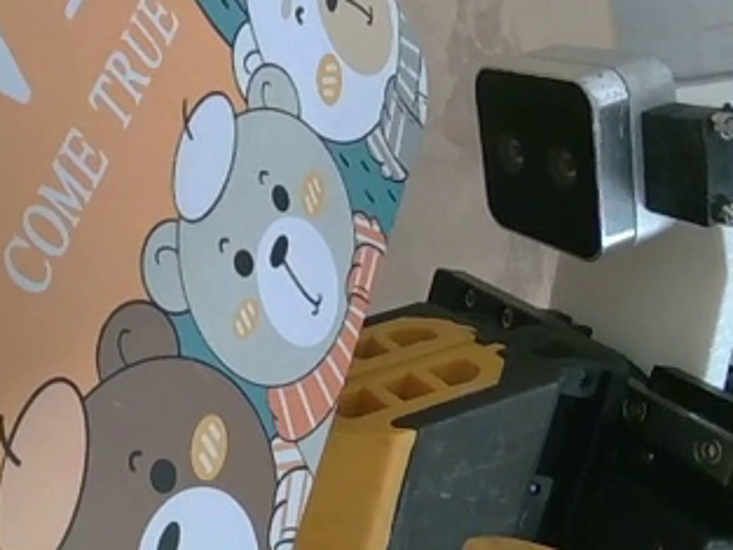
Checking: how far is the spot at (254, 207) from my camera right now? 13.7 centimeters.
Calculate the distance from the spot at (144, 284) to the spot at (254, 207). 2.7 centimeters.
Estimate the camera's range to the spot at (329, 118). 15.6 centimeters.
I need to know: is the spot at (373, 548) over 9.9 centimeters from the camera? Yep.
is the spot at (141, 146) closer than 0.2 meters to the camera Yep.
